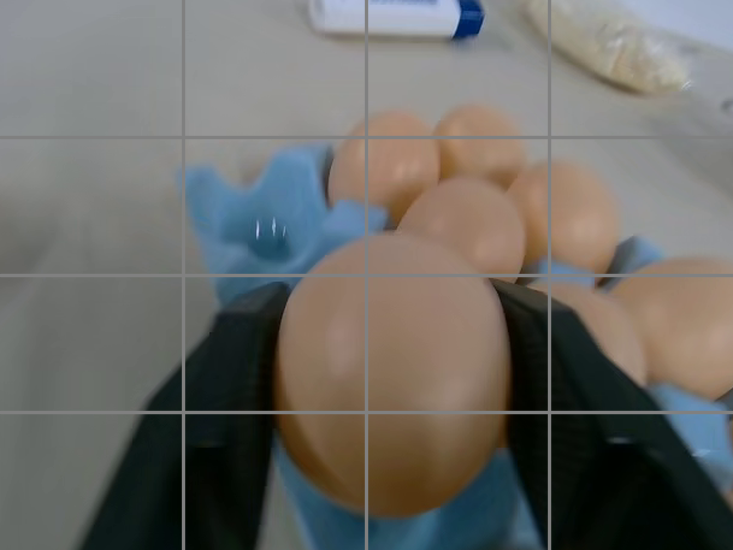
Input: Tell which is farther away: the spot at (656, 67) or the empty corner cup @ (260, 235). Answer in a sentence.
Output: The spot at (656, 67) is further.
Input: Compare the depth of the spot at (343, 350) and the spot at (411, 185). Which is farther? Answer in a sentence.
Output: I think the spot at (411, 185).
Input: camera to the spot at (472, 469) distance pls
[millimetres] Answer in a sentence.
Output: That's 73 mm.
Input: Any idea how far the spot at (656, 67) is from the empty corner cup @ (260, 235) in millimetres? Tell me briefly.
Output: Just about 338 mm.
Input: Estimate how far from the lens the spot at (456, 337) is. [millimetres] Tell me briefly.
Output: Around 72 mm.
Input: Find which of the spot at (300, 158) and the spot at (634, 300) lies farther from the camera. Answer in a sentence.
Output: I'd go with the spot at (300, 158).
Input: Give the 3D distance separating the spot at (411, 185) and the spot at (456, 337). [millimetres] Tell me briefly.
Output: Roughly 103 mm in a straight line.
